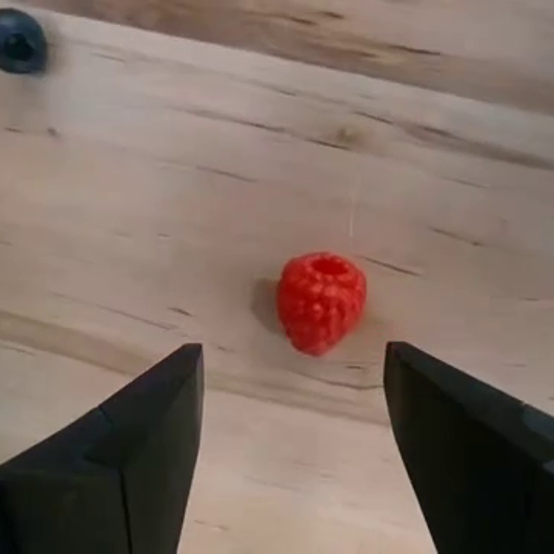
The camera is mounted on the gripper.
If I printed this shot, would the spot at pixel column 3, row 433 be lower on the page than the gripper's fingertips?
Yes.
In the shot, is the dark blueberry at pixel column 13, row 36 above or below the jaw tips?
Above.
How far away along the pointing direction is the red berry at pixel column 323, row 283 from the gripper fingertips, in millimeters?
18 millimeters.
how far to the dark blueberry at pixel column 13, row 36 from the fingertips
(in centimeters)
10.6 centimeters.
